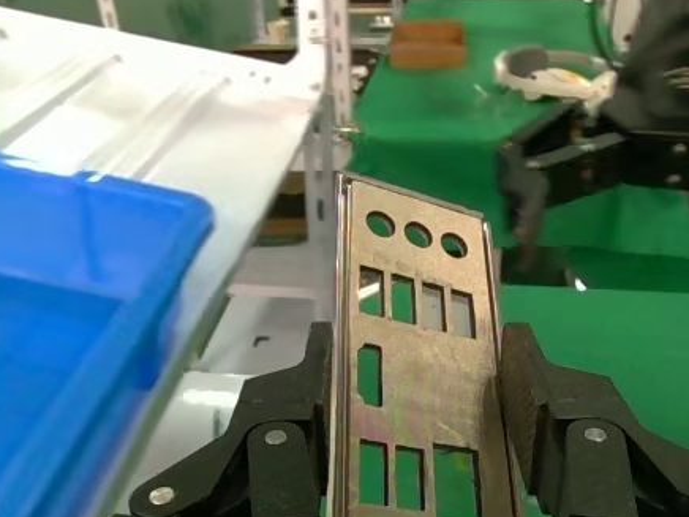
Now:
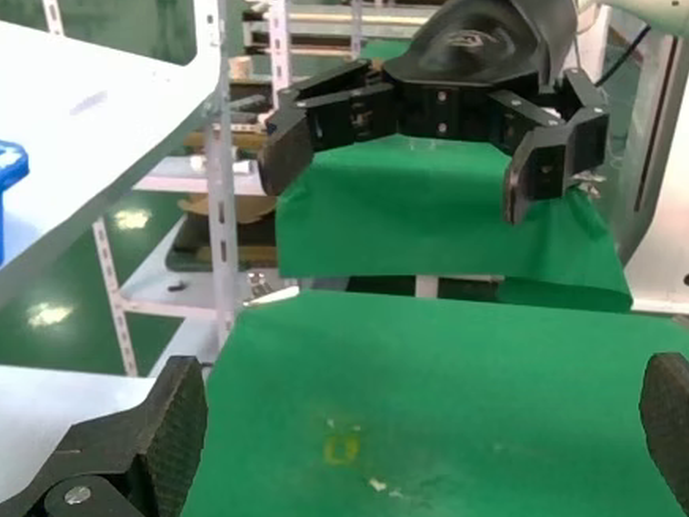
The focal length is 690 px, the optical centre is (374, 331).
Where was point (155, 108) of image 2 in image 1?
[267, 116]
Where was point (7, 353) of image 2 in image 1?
hidden
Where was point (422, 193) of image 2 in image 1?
[489, 164]
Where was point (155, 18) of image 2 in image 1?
out of view
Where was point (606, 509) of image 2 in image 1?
out of view
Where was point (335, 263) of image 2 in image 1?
hidden
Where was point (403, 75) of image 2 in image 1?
[628, 120]
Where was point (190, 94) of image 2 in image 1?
[300, 97]
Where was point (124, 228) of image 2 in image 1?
hidden
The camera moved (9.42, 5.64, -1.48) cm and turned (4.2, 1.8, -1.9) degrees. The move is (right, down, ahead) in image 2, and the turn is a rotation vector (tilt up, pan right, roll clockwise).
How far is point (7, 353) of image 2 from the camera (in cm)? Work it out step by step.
Match in image 1: hidden, so can't triangulate
Depth by eye ~ 208.4 cm
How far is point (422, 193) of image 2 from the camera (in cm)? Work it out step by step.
Match in image 1: (489, 164)
Lens distortion: small
With the camera's turn undone = (489, 164) rotated by (-4.2, -1.8, 1.9) degrees = (470, 221)
Disparity in x = 470 - 422 = 48 px
Pixels from centre = 470 - 374 = 96 px
Depth = (focal length * move right - pixels from centre * move ahead) / disparity = (690 * 9.42 - 96 * (-1.48)) / 48 = (6499.8 - (-142.08)) / 48 = 6641.88 / 48 = 138.4 cm
